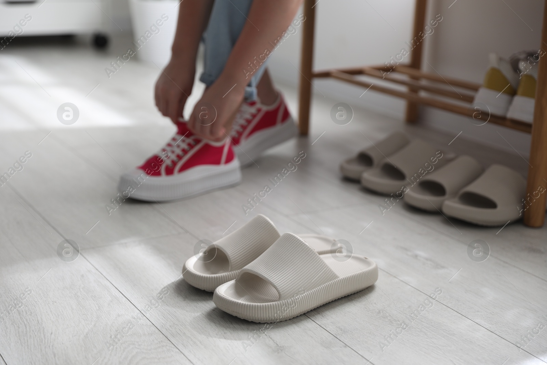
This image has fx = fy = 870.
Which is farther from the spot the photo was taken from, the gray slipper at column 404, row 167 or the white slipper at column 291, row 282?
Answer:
The gray slipper is more distant.
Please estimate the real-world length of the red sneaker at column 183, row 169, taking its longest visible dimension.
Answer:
Best guess, 0.24 m.
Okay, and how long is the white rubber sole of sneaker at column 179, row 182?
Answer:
Roughly 0.24 m at its longest.
